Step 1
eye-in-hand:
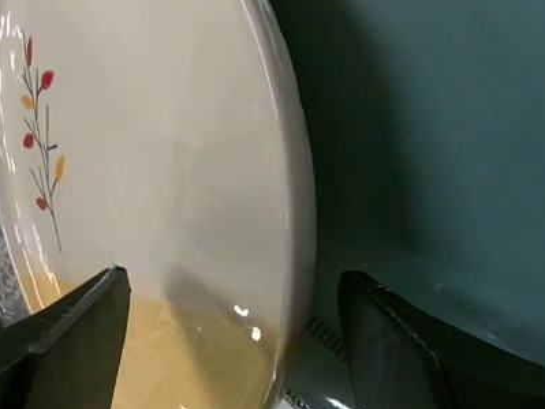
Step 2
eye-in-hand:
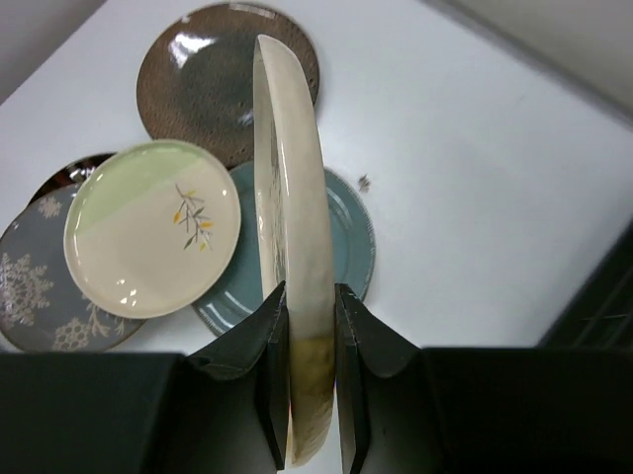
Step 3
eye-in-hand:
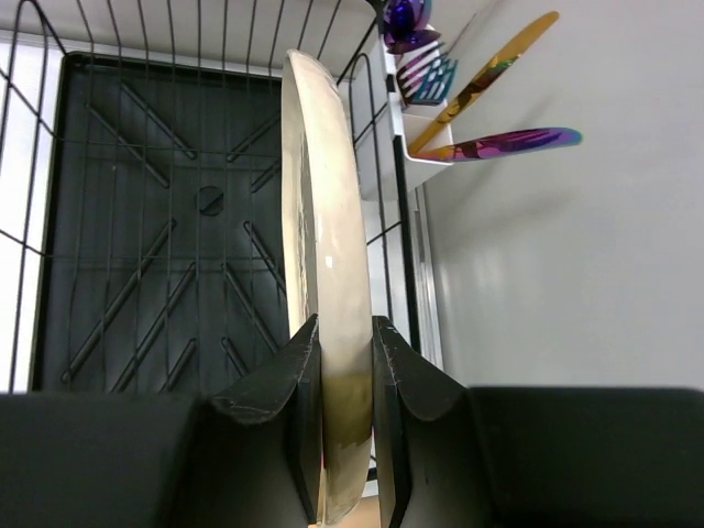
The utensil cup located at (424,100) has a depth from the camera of 32.6 centimeters.
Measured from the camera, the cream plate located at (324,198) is 10.7 centimeters away.
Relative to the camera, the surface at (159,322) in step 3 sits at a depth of 42.8 centimeters.
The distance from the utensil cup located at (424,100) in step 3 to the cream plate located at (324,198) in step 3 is 25.2 centimeters.
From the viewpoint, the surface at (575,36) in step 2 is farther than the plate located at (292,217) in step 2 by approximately 34.8 centimeters.
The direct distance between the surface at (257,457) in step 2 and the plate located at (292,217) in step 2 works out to 5.8 centimeters.
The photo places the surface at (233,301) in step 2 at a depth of 44.0 centimeters.
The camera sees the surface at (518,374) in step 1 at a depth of 7.6 centimeters.
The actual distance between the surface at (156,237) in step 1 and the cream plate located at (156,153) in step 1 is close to 2.9 centimeters.
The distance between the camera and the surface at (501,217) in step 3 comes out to 49.1 centimeters.
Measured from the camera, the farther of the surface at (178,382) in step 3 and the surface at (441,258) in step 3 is the surface at (441,258) in step 3.
